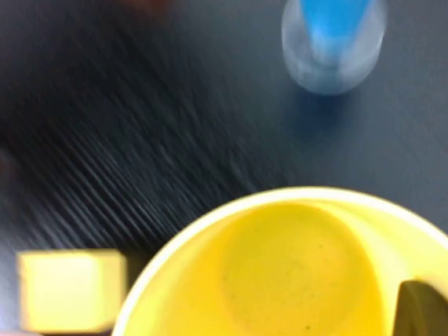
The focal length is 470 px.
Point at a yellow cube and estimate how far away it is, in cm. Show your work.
Pixel: (72, 290)
Edge pixels: (72, 250), (73, 332)
Apparent size = √((73 - 72)² + (332 - 250)²) = 82 px
Actual size ≈ 4.3 cm
Distance from the camera = focal length × actual size / apparent size = 470 × 4.3 / 82 = 24.6 cm
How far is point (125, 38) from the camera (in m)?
0.309
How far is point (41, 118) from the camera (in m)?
0.307
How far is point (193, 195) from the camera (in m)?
0.291
